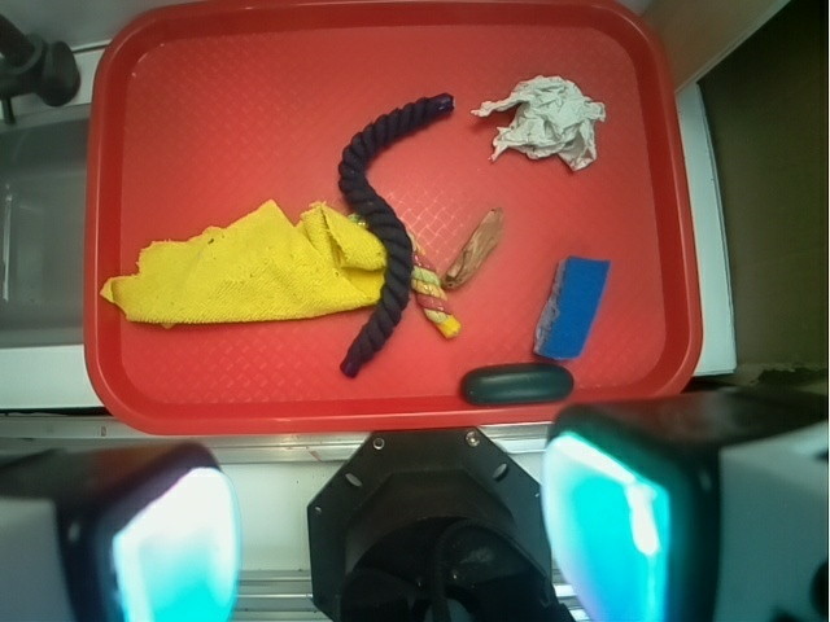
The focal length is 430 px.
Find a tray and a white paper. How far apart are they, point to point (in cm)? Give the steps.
Tray: pixel (221, 117), depth ≈ 30.0 cm
White paper: pixel (546, 119), depth ≈ 28.0 cm
Offset across the image ≈ 22.7 cm
Depth offset = 30.0 − 28.0 = 2.0 cm
Distance = √(offset across the image² + depth offset²) = √(22.7² + 2.0²) = 22.8 cm
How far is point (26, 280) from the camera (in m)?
0.29
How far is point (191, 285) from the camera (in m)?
0.28
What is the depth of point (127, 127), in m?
0.30
